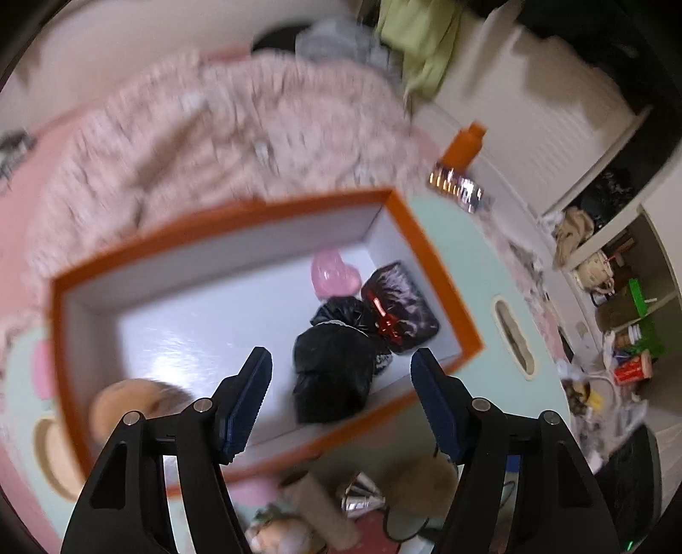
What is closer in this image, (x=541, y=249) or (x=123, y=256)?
(x=123, y=256)

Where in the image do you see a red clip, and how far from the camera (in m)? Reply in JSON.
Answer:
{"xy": [387, 326], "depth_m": 0.167}

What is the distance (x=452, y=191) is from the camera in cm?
59.7

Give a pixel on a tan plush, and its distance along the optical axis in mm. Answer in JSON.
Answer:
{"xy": [128, 405], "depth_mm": 94}

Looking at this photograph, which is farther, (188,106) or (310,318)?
(188,106)

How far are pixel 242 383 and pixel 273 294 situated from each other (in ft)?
0.344

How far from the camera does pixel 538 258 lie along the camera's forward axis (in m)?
0.599

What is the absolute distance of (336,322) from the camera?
15.6 centimetres

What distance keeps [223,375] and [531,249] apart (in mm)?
806

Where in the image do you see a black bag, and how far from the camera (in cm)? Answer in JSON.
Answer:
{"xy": [333, 375], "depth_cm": 12.8}

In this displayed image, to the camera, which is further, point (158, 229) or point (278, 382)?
point (278, 382)

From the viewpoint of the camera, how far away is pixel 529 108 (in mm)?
444

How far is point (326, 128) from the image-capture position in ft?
1.854

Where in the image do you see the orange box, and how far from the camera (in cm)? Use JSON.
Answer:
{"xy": [439, 273], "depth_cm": 16.3}

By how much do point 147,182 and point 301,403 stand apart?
40.1cm

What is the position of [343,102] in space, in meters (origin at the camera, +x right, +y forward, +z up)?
(0.010, 0.590, 0.502)

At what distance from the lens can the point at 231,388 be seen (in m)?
0.083

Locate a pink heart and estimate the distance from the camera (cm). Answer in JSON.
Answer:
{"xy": [330, 275], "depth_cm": 19.8}

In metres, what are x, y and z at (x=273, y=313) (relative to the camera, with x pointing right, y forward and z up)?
(-0.047, 0.180, -0.019)

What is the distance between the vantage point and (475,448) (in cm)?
5.2

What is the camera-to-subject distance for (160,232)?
4.48 inches

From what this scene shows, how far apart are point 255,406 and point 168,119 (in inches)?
18.04
